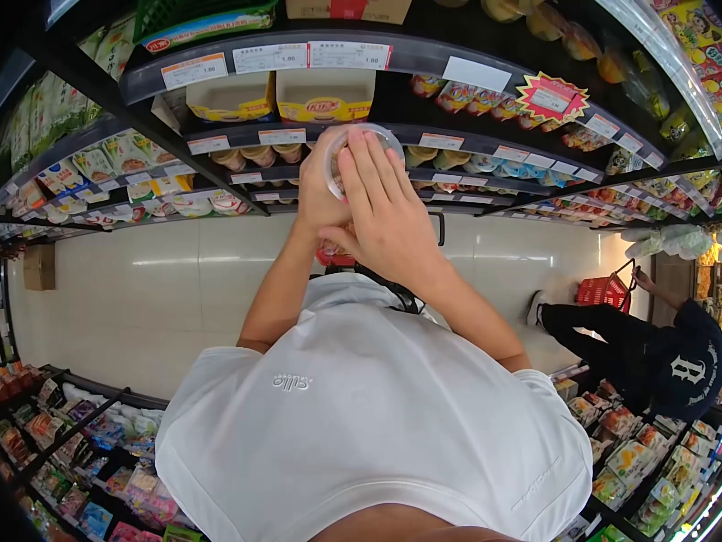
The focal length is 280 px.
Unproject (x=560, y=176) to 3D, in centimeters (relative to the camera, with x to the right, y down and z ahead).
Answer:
(66.3, -32.0, 71.2)

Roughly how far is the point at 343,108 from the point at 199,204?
2.978ft

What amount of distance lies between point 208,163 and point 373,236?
595 millimetres

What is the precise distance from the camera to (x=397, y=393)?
0.223 meters

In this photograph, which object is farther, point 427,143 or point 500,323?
point 427,143

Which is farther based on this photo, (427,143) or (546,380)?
(427,143)

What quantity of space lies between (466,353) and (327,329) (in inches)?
7.30

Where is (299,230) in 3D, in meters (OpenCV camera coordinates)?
(-0.073, -0.048, 0.325)

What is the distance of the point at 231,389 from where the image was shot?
21.7cm

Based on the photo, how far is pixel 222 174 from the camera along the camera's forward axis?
0.686m

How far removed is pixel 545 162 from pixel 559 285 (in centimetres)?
131.6

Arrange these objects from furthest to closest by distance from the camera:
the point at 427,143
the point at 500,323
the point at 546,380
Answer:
the point at 427,143, the point at 500,323, the point at 546,380

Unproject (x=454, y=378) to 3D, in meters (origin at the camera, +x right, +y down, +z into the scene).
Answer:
(0.091, 0.107, 0.249)

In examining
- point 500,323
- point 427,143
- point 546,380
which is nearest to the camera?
point 546,380

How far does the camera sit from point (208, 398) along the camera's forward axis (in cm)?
20.1

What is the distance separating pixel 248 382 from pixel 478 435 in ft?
0.676

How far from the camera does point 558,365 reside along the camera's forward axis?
147.3 cm

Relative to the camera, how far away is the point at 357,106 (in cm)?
42.0

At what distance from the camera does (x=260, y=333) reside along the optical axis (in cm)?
37.8

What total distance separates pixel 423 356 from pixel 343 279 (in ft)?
1.009

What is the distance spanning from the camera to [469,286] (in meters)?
0.329

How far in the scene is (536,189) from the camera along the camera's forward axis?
0.862 m

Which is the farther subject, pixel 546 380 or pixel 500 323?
pixel 500 323
